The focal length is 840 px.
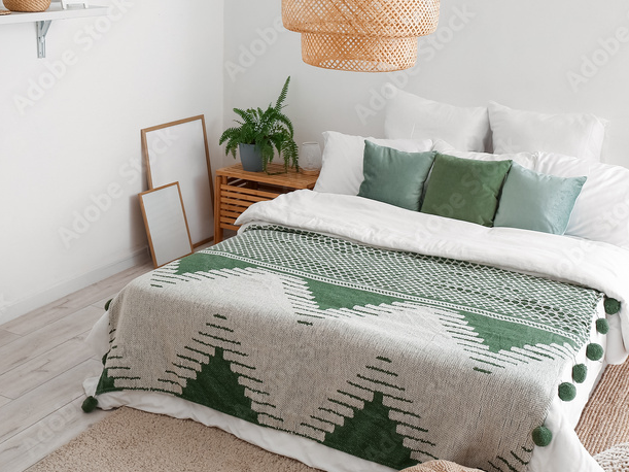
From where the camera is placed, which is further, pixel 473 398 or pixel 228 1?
pixel 228 1

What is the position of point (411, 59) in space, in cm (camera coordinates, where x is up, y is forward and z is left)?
(49, 231, -27)

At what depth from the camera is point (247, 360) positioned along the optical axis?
116 inches

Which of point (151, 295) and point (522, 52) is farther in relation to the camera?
point (522, 52)

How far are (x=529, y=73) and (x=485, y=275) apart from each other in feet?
4.88

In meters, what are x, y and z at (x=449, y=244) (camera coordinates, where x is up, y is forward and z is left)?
(-0.04, 3.52, -0.57)

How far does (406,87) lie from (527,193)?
1.21m

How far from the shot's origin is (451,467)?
2478 mm

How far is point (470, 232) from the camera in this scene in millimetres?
3670

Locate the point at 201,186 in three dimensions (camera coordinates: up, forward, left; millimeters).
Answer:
(302, 5103, 682)

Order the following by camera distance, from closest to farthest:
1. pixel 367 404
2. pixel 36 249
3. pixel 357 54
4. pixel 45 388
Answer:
1. pixel 357 54
2. pixel 367 404
3. pixel 45 388
4. pixel 36 249

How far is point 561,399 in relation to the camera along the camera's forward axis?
261cm

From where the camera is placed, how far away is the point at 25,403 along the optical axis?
3.32 metres

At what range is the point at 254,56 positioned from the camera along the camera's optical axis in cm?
504

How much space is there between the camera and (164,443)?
119 inches

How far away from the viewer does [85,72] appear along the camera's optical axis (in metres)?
4.17

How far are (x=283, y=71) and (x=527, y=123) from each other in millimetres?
1542

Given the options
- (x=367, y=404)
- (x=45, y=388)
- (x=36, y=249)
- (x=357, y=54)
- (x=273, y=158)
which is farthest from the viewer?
(x=273, y=158)

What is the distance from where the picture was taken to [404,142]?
430cm

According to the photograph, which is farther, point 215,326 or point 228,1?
point 228,1

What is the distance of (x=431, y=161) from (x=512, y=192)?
47cm

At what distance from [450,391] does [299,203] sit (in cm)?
157

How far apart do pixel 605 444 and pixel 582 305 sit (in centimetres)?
54
